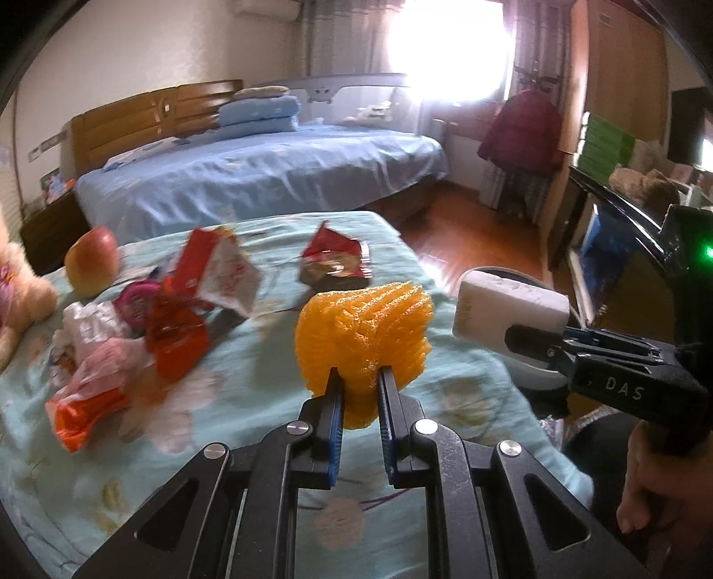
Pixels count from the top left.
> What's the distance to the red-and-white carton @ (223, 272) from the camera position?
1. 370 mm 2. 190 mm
2. 190 mm
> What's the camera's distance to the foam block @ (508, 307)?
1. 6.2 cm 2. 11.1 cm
2. 11.1 cm
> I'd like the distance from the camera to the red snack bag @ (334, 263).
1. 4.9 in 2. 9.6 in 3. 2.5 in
2. 9.6 in
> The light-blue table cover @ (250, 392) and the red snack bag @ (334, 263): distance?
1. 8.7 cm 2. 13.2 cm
2. 13.2 cm
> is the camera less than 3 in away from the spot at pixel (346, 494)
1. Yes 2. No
2. No
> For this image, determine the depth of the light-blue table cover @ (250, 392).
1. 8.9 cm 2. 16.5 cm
2. 16.5 cm
